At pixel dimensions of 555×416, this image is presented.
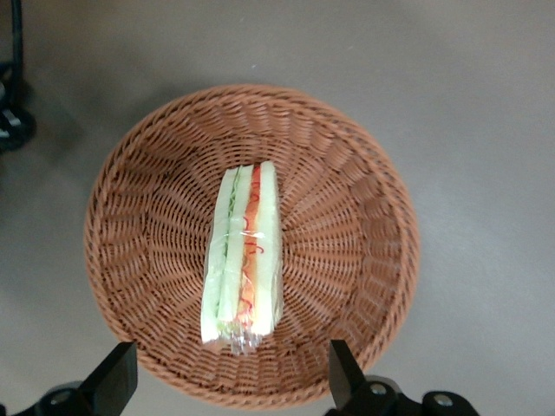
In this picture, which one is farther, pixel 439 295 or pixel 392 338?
pixel 439 295

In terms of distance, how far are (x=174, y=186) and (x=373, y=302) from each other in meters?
0.21

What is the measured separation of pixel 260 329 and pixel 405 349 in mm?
209

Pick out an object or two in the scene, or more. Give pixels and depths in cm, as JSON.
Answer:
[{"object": "round reddish-brown woven wicker basket", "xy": [347, 182], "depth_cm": 31.5}]

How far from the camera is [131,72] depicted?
0.33 metres

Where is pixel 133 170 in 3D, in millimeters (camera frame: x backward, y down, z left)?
(-292, -37, 127)

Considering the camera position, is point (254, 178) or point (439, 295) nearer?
point (254, 178)

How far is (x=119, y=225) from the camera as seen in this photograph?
0.30 meters

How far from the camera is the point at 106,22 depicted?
32.0cm

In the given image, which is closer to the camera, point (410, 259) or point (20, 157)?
point (410, 259)

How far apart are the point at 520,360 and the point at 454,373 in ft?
0.22

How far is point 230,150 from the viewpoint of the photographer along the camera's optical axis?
31.3 cm

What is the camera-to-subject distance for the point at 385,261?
30.1 centimetres

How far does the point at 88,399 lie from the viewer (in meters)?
0.10

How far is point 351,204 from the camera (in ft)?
1.05

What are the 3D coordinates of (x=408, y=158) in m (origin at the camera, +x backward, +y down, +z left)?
(-0.323, -0.052, -0.124)

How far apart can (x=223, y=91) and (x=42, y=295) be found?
0.30m

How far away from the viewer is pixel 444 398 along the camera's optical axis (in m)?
0.10
